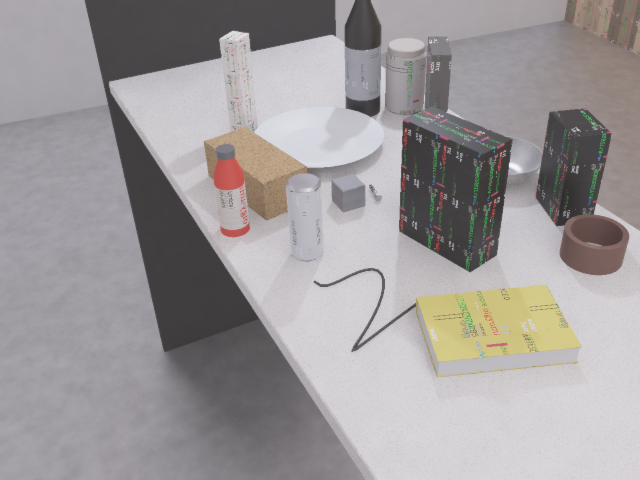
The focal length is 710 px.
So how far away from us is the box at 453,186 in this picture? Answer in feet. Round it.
3 feet

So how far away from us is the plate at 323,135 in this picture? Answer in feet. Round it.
5 feet

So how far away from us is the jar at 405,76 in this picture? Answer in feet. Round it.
5 feet

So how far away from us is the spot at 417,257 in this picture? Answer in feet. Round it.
4 feet

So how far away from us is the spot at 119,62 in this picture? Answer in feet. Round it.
6 feet

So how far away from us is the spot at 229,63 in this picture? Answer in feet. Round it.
5 feet

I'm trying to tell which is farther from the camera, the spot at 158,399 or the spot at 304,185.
the spot at 158,399

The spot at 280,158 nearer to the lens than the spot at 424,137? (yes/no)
no

